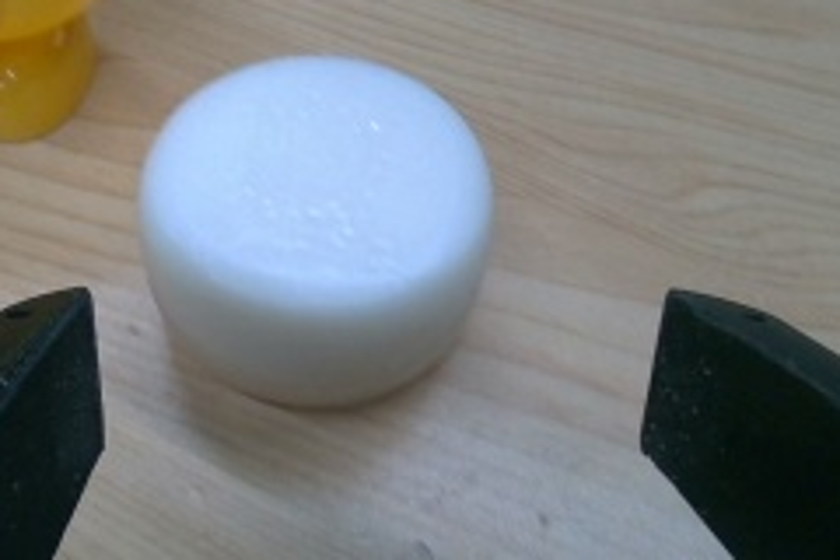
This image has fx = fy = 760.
The round white soap bar sits 13.1 cm from the camera.
A grasp on the round white soap bar requires a jaw opening of about 5.9 cm.
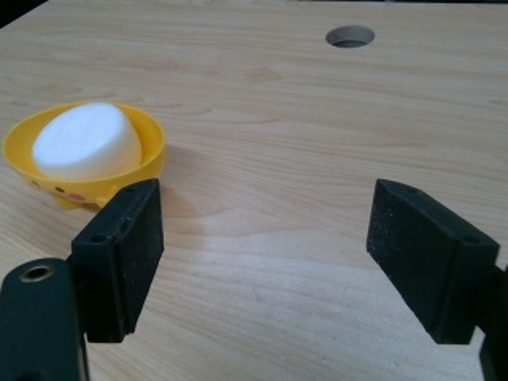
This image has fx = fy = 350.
The yellow bowl sits 20.7 cm from the camera.
